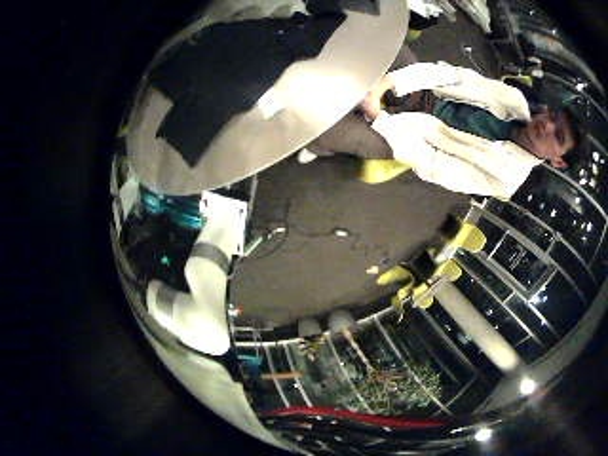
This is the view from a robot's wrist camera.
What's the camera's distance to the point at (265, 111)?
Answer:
0.194 m
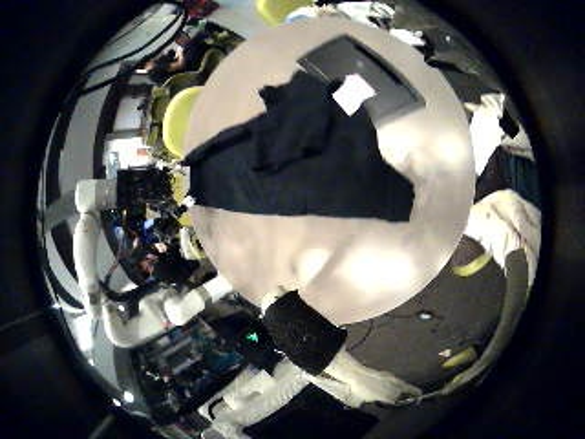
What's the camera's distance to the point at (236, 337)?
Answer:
0.390 m
